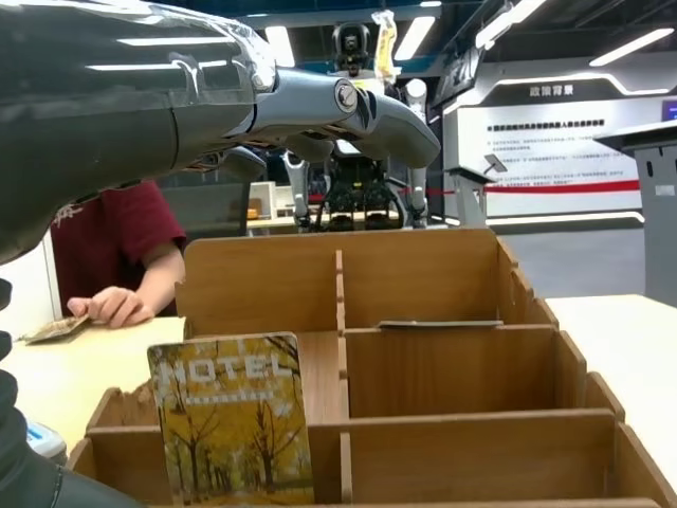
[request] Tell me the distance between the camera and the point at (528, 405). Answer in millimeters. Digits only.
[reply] 213
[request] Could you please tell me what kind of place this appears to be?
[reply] An indoor robotics exhibition or lab space.
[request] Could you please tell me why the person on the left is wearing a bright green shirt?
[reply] The person's shirt is actually dark red or maroon, not bright green.
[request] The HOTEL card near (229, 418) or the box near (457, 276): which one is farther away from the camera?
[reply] box
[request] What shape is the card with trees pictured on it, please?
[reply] It is an upright rectangle with rounded corners.
